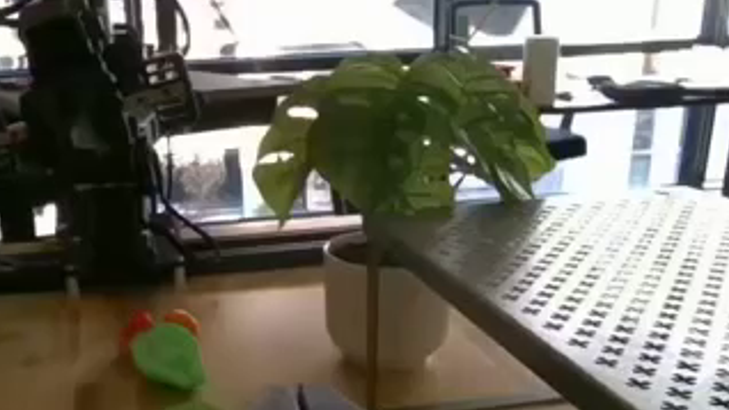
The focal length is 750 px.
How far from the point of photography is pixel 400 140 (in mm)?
443

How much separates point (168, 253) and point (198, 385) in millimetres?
260

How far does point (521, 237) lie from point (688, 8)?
14.778 ft

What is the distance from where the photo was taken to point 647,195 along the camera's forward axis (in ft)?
1.631

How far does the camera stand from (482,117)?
470 mm

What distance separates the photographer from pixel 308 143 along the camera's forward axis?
1.551ft

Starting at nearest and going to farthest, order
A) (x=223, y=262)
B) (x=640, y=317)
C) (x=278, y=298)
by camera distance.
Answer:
(x=640, y=317)
(x=278, y=298)
(x=223, y=262)

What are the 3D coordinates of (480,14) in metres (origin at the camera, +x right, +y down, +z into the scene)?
(0.578, -0.986, 4.178)

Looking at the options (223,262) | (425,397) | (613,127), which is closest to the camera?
(425,397)

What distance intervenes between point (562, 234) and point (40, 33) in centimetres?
40.0

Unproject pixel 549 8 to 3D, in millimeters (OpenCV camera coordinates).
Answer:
(939, -1024, 4255)

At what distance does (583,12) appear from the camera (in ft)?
14.142

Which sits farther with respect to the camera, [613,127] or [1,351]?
[613,127]

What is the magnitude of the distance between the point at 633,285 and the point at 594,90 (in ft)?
8.645

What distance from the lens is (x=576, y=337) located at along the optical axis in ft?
0.919

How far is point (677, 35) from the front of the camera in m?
4.483

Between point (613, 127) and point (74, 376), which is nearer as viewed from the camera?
point (74, 376)

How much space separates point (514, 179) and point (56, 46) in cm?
35.1

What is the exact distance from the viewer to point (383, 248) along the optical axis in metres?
0.421

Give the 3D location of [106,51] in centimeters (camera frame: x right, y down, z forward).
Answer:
(-21.1, -12.6, 59.5)

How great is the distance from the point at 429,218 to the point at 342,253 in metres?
0.139

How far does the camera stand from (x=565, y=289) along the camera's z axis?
1.081 feet

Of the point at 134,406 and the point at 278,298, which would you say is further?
the point at 278,298
